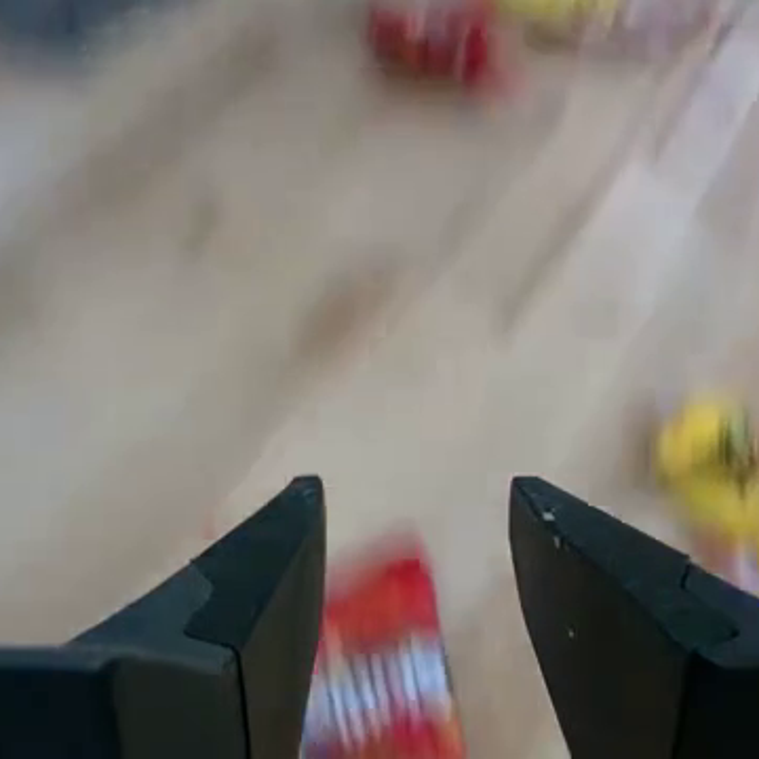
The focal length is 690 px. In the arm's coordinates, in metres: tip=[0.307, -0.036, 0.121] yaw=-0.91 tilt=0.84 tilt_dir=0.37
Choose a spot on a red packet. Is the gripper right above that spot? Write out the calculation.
Red packet: pixel (384, 658)
Going straight down, the gripper lands at: (269, 611)
Gap right in the picture ≈ 0.033 m
Gap up in the picture ≈ -0.014 m
Picture right, in the arm's axes = (cos(yaw), sin(yaw)) = (cos(-0.91), sin(-0.91)) = (0.614, -0.790)
Picture up, in the arm's axes = (-sin(yaw), cos(yaw)) = (0.790, 0.614)
Move = gap right * picture right + gap up * picture up = 0.033 * (0.614, -0.790) + (-0.014) * (0.790, 0.614) = (0.009, -0.035) m
Goal = tip + move = (0.307, -0.036) + (0.009, -0.035) = (0.316, -0.071) m
Distance to move = sqrt(0.009^2 + (-0.035)^2) = 0.036 m
Lined up (within 0.02 m)? 0.036 >= 0.02, so no
